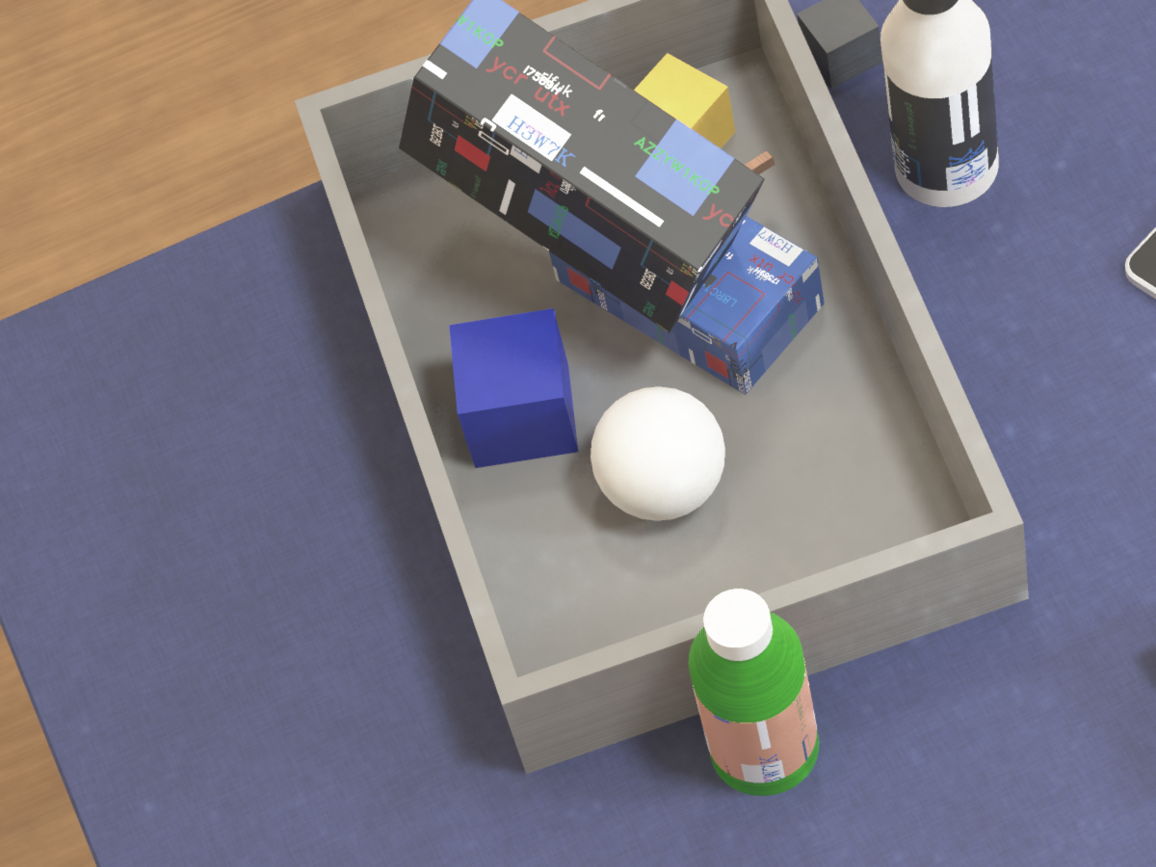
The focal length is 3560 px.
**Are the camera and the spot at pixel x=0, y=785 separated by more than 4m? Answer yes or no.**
no

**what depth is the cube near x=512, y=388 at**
1.78m

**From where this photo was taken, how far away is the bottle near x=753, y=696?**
1.63m

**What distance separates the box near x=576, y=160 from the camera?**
1.71m

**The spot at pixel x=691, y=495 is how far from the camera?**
1.75m

